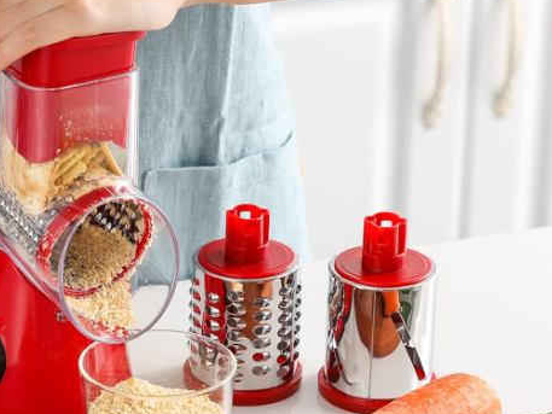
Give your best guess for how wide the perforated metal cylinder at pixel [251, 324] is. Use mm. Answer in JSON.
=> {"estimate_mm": 76}
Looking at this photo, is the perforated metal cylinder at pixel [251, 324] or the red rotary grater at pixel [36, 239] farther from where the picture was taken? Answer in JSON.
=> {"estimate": "perforated metal cylinder"}
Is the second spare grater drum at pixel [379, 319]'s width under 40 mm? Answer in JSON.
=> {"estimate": false}
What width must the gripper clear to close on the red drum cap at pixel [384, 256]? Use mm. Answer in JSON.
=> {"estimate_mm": 54}
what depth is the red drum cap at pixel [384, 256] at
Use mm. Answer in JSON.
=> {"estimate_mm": 997}
